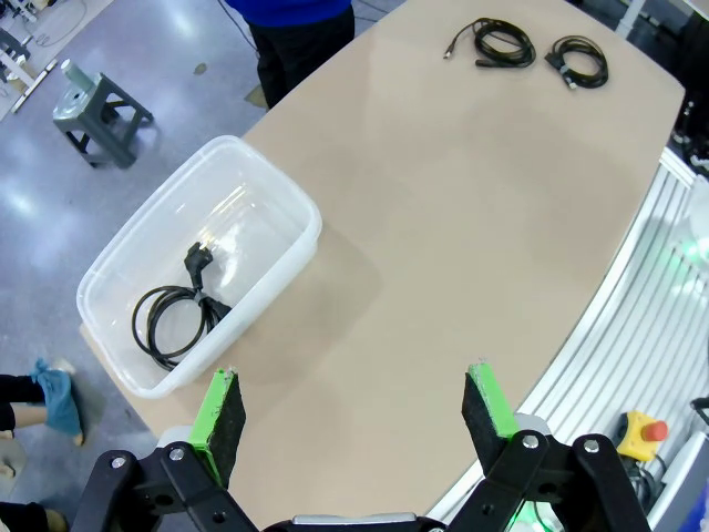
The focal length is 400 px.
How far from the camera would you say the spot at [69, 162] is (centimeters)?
Approx. 180.9 centimeters.

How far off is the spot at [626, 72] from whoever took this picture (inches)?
Approx. 24.8 inches.

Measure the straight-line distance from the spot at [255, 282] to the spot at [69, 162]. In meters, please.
Approx. 2.024 meters.

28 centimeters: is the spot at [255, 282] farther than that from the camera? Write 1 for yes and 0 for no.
1

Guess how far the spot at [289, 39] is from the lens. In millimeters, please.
Approx. 847 millimeters.

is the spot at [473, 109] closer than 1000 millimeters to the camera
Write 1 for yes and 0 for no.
1

